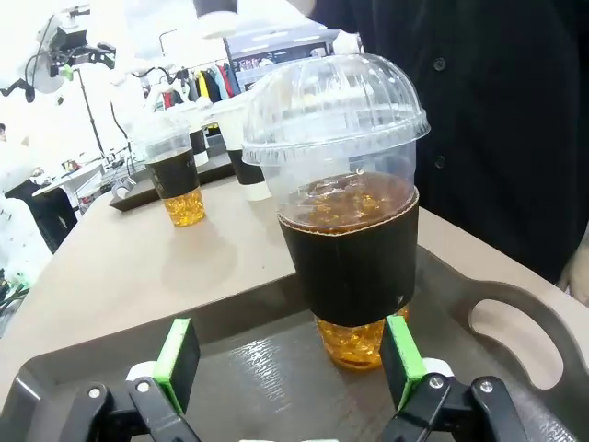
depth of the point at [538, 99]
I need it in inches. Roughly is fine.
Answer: It's about 10 in away.
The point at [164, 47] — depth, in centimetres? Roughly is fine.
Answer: Its depth is about 402 cm.
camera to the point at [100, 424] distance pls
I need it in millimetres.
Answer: I'd say 73 mm.
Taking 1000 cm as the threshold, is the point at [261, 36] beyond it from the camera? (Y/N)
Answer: N
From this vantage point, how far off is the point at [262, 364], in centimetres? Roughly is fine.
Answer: I'd say 22 cm.
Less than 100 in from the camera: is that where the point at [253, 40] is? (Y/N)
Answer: N
